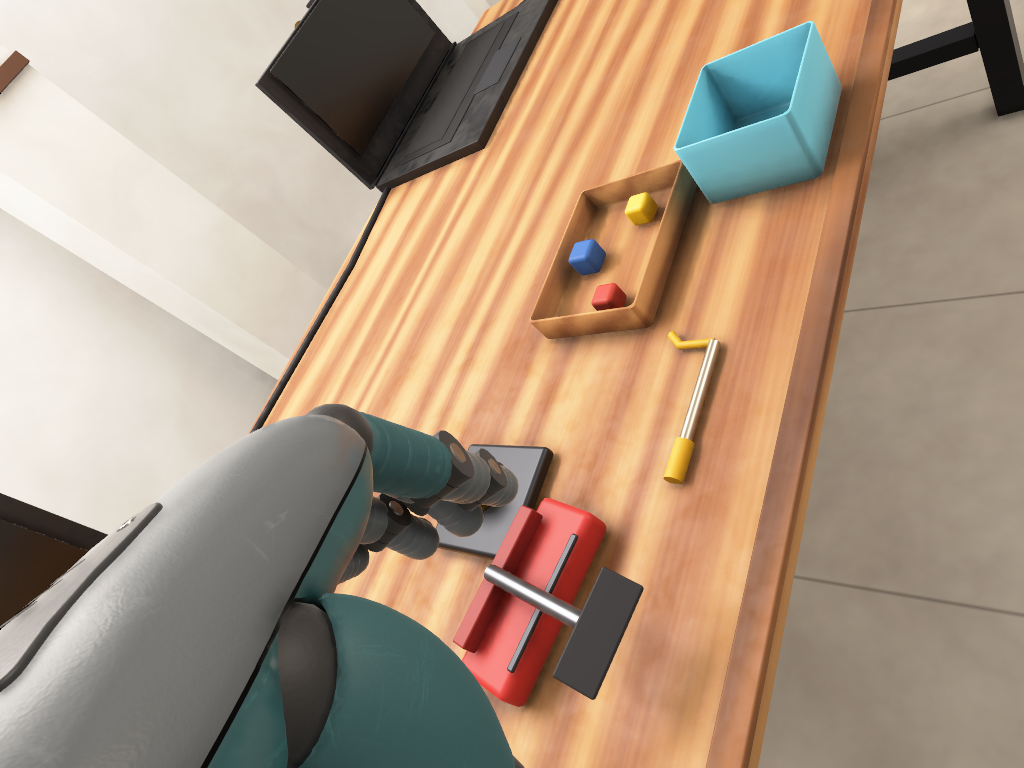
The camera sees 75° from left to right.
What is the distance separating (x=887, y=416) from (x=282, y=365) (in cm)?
205.6

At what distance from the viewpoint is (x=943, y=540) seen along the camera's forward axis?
1114 millimetres

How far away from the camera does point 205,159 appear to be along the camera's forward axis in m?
2.764

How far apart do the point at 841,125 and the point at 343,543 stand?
0.774 metres

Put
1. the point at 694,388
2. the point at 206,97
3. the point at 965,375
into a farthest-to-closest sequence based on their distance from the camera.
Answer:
the point at 206,97 > the point at 965,375 > the point at 694,388

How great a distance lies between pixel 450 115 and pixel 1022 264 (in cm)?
117.7

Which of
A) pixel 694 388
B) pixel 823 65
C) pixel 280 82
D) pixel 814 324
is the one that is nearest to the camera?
pixel 814 324

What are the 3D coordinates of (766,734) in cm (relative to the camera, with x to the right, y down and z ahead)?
(43.1, 59.4, 113.2)

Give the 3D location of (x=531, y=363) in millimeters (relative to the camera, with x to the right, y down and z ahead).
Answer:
(25, -26, 846)

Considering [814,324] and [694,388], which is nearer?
[814,324]

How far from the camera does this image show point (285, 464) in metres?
0.113

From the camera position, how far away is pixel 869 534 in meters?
1.193

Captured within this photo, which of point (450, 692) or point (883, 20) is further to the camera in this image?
point (883, 20)

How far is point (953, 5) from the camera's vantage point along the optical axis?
1.742m

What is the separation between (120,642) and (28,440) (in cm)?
277.0

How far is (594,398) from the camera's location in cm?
73.8

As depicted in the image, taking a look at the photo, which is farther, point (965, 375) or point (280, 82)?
point (280, 82)

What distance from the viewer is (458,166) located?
4.427ft

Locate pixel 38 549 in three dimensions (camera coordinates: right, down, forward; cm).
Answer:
(-77.5, 27.1, 109.4)

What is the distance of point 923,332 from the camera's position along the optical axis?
1.326 m

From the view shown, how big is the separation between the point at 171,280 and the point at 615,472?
78.90 inches

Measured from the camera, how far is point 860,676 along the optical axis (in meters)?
1.088

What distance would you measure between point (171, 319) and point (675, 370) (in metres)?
2.495
